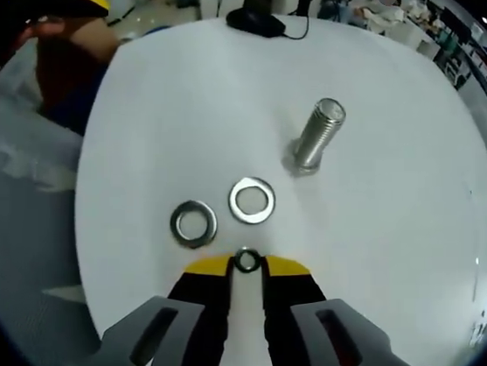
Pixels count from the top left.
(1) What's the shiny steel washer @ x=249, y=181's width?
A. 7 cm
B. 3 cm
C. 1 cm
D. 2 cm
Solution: B.
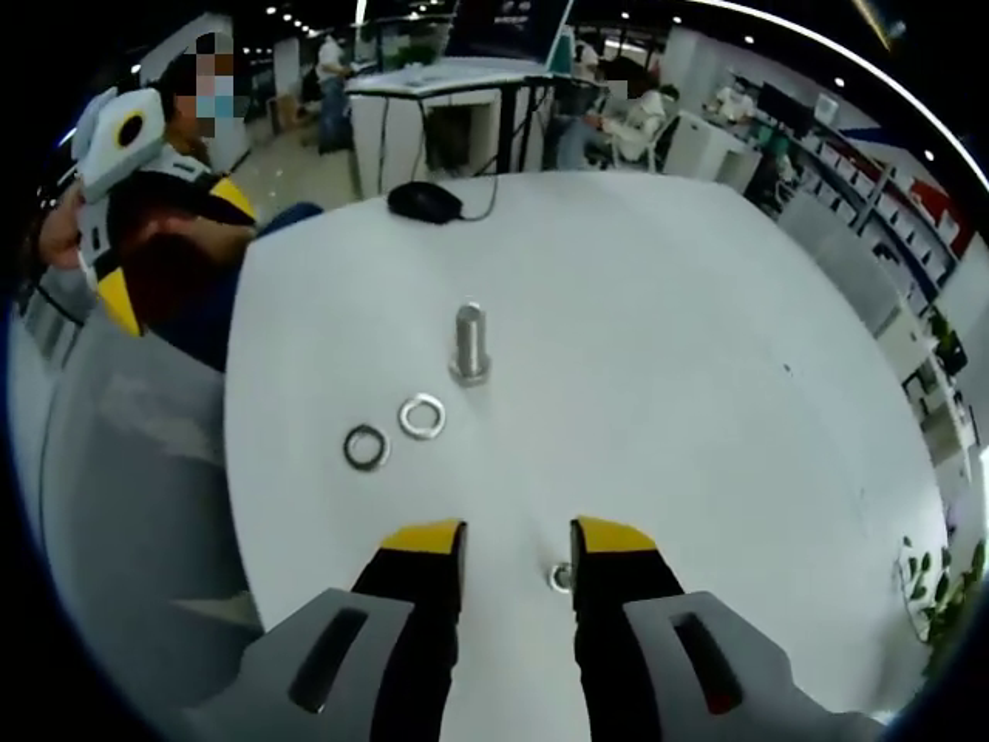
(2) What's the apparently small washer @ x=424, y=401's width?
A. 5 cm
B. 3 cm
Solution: B.
